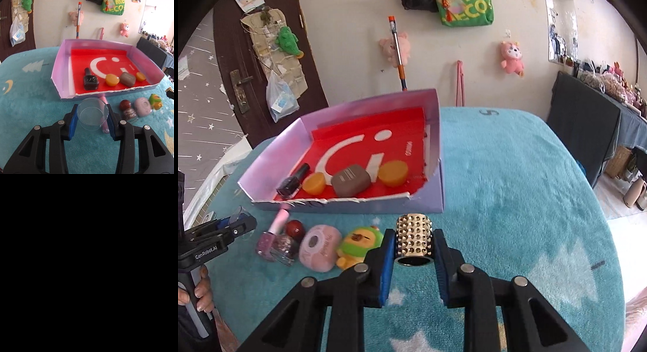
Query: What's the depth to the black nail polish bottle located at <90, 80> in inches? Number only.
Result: 7.4
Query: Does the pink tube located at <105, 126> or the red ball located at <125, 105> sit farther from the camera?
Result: red ball
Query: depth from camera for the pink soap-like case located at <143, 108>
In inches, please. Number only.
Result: 5.8
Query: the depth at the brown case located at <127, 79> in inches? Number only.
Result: 8.4
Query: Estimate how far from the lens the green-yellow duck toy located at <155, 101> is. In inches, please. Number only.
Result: 6.0
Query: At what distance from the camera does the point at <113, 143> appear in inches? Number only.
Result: 4.7
